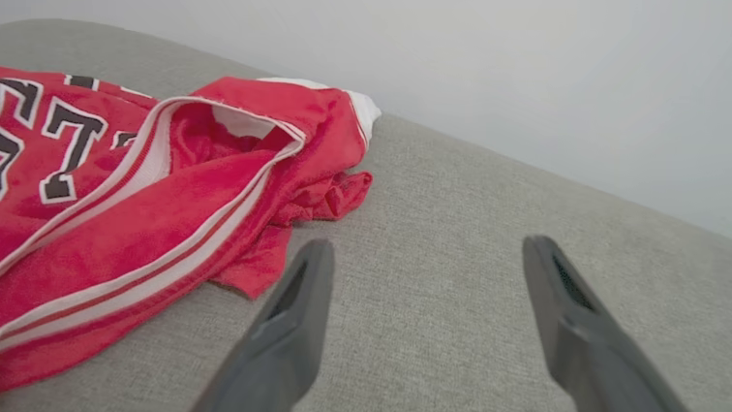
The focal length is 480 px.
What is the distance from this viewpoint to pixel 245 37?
554 mm

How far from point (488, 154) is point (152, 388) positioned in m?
0.322

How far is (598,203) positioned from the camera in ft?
1.359

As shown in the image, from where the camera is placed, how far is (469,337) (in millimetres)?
253

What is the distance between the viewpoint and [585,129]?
56.3 cm

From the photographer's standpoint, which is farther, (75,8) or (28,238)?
(75,8)

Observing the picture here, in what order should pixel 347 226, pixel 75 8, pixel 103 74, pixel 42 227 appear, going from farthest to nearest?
pixel 75 8 → pixel 103 74 → pixel 347 226 → pixel 42 227

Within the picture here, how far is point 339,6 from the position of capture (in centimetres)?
51.5

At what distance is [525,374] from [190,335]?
16.2 cm

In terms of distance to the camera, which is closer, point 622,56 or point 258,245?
point 258,245

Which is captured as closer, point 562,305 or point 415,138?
point 562,305

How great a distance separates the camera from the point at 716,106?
52.7 centimetres

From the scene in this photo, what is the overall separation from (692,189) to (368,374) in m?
0.588

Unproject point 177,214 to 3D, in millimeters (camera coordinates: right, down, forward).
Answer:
(-85, 4, 229)

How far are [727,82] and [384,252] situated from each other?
1.664ft

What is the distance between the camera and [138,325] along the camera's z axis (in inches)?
8.72

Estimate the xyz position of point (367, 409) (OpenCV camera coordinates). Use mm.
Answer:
(1, 88, 213)

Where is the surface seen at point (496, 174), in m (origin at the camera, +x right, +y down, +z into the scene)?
(0.111, -0.026, 0.401)

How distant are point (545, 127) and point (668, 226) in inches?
7.84

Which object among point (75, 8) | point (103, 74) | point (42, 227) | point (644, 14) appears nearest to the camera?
point (42, 227)

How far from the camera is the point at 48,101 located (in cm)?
25.9

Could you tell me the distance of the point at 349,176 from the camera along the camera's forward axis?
30.2 cm

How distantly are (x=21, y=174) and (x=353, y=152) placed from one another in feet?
0.536
